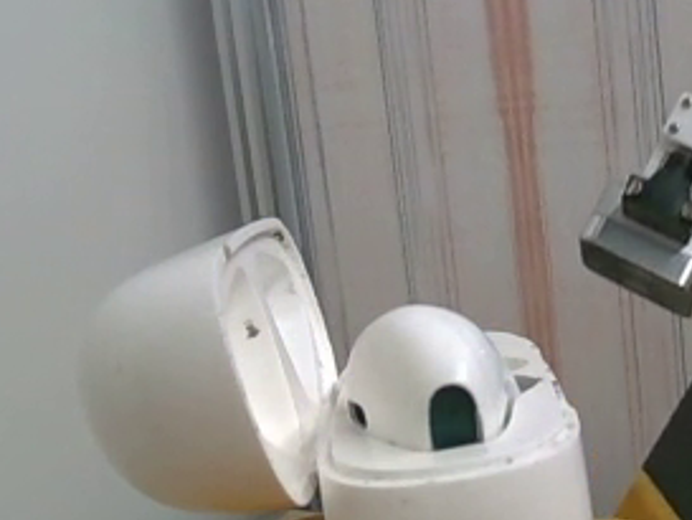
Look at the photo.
Measured in real life, the longer item of the lid seen at column 209, row 356 and the white earbud seen at column 429, row 386 is the lid.
Since the lid seen at column 209, row 356 won't move, the white earbud seen at column 429, row 386 must go to the left in the image to meet it.
